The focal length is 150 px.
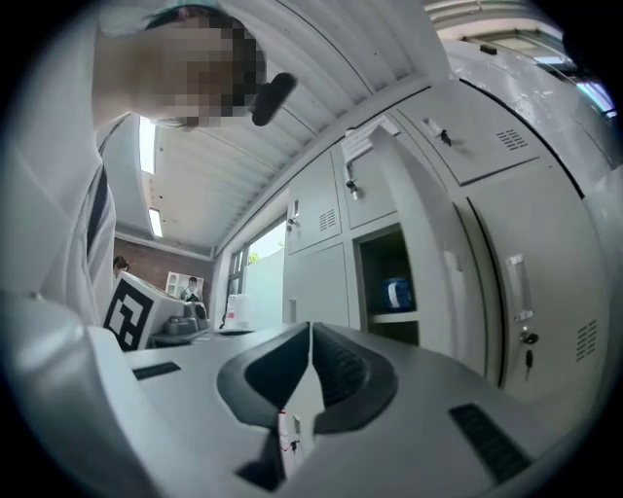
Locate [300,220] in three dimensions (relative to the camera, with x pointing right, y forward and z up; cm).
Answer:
(-5.8, 59.7, 12.2)

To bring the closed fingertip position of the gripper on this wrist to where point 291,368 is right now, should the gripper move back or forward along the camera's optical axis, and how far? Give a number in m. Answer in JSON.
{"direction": "back", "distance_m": 0.027}

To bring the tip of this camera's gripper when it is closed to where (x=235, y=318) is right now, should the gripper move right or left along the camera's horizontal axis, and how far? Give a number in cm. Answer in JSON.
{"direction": "left", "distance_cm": 78.4}

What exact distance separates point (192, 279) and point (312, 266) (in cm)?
444.7

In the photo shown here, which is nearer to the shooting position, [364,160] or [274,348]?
[274,348]

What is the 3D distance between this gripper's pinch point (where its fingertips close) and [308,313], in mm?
362

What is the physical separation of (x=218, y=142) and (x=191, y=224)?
7.371ft

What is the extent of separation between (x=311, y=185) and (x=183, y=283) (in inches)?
175.63

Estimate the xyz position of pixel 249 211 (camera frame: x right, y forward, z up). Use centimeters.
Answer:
(-110.4, 234.3, 65.2)

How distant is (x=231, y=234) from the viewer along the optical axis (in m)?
3.040

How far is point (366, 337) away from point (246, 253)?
343.2 centimetres

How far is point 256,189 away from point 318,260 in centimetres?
215.7

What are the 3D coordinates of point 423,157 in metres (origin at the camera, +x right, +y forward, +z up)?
(0.281, 0.287, 0.238)

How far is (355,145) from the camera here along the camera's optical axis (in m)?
0.473

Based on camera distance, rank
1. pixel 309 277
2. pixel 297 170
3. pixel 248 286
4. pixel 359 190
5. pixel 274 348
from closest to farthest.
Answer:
pixel 274 348 → pixel 359 190 → pixel 309 277 → pixel 297 170 → pixel 248 286

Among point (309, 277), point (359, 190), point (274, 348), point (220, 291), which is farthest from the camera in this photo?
point (220, 291)

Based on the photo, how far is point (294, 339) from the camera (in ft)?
0.287

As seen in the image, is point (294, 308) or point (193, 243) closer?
point (294, 308)

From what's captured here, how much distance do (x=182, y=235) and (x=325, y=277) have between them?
14.566 feet

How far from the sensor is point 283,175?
1721 mm

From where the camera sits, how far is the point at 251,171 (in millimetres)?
1823

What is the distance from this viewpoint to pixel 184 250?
10.569 feet

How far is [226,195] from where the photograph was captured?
2158mm

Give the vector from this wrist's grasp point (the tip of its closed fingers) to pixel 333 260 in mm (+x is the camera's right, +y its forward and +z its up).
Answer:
(62, 316, 22)

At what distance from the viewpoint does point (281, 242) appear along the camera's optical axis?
89.49 inches

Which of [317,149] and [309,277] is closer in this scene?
[309,277]

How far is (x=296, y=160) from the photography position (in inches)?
62.79
